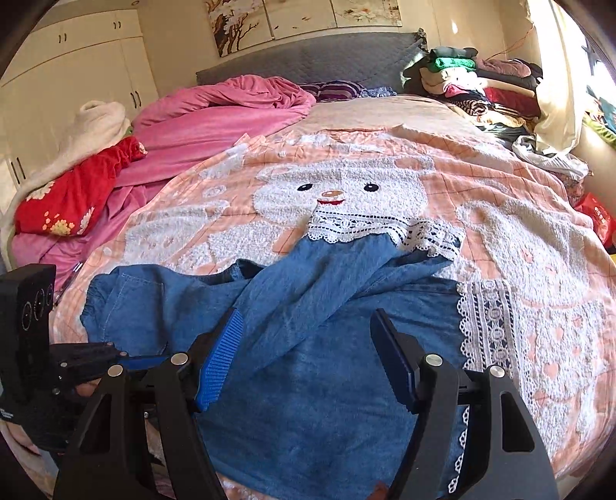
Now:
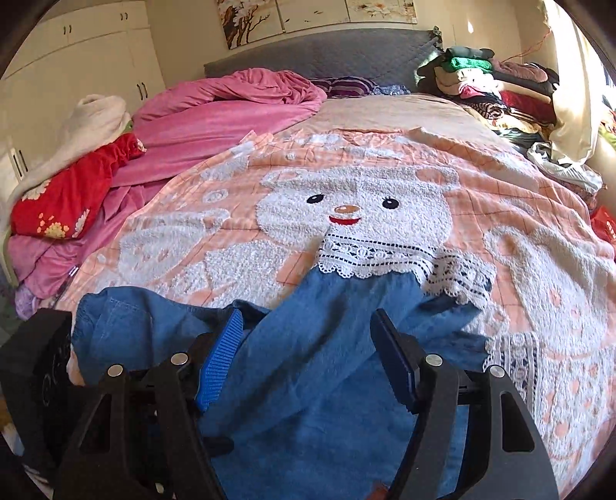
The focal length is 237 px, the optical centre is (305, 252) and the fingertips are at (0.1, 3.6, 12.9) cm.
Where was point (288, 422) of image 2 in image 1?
[284, 358]
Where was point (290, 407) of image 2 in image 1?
[285, 341]
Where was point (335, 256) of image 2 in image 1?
[322, 227]
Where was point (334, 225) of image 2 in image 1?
[321, 205]
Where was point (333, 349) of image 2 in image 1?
[321, 289]
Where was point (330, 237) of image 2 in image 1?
[317, 213]
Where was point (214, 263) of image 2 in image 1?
[217, 242]
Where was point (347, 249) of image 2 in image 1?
[332, 221]
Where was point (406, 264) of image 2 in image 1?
[382, 228]
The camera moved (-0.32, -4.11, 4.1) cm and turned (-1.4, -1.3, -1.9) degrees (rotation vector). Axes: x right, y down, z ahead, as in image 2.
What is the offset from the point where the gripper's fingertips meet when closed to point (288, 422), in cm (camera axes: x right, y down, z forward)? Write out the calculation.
In image 1: (284, 358)
Lens distortion: too large to triangulate
Depth by eye ~ 13.8 cm
Right of the camera ~ -1.2 cm
Down from the camera ~ 12.2 cm
Offset = (right, down, depth) - fingertips = (-1.2, 12.2, 13.8) - (0.1, 3.6, 12.9) = (-1.3, 8.6, 0.9) cm
Would closing now pinch that exact spot? no
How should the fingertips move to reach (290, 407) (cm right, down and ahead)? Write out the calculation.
In image 1: (285, 341)
Lens distortion: too large to triangulate
Depth by eye ~ 13.5 cm
Right of the camera ~ -1.0 cm
Down from the camera ~ 10.4 cm
Offset = (right, down, depth) - fingertips = (-1.0, 10.4, 13.5) - (0.1, 3.6, 12.9) = (-1.1, 6.8, 0.6) cm
Would closing now pinch that exact spot? no
